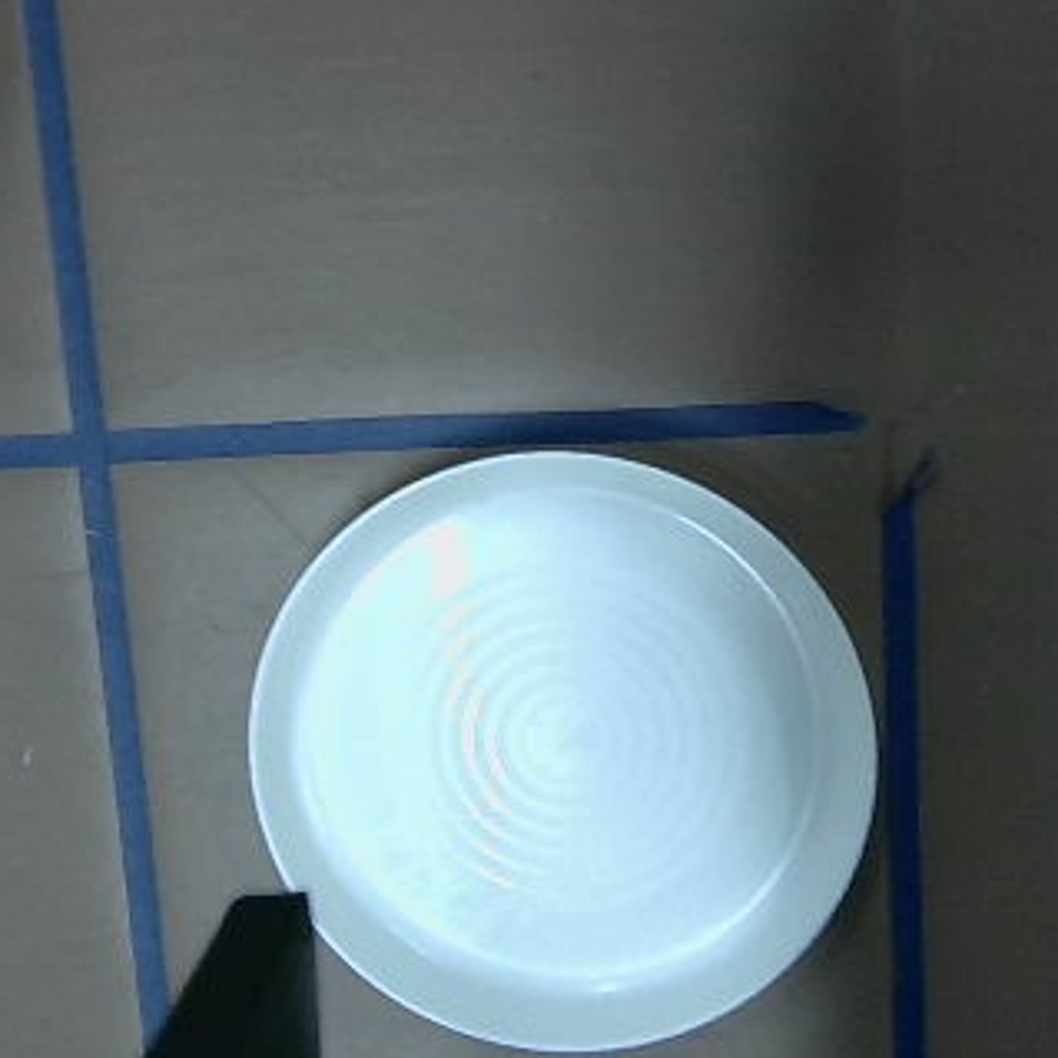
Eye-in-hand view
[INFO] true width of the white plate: 0.183 m
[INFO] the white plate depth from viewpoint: 0.460 m
